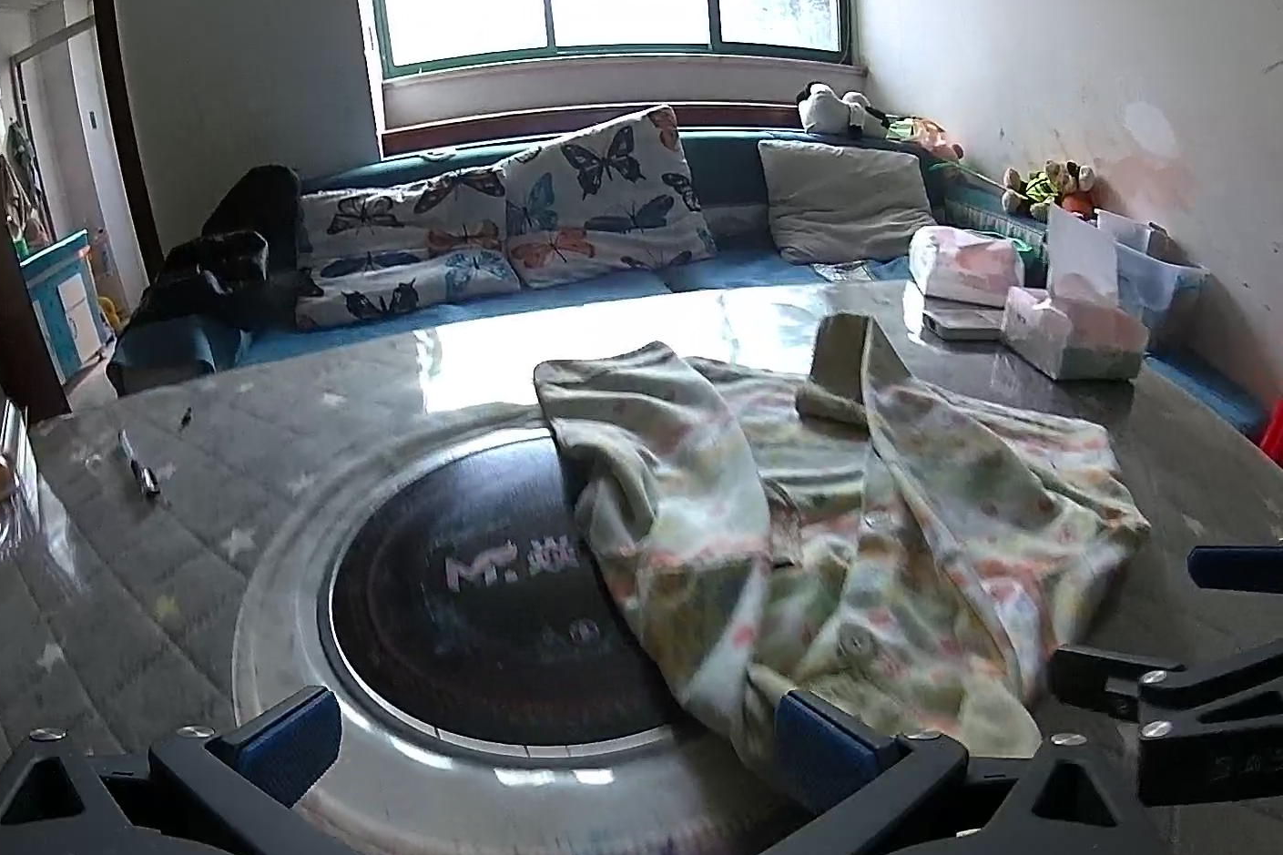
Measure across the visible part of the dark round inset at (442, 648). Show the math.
Actual span ≈ 11.9 cm
Opposite edges: (359, 688), (597, 577)
Apparent span = sqrt((597 - 359)^2 + (688 - 577)^2) = 263 px
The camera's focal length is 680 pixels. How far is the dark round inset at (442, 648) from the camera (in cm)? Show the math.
Depth = focal length * actual span / apparent span = 680 * 11.9 / 263 = 30.8 cm
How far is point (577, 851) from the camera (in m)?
0.196
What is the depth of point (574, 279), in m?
1.761
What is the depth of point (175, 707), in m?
0.262
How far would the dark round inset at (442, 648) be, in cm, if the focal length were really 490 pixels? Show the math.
Depth = focal length * actual span / apparent span = 490 * 11.9 / 263 = 22.2 cm
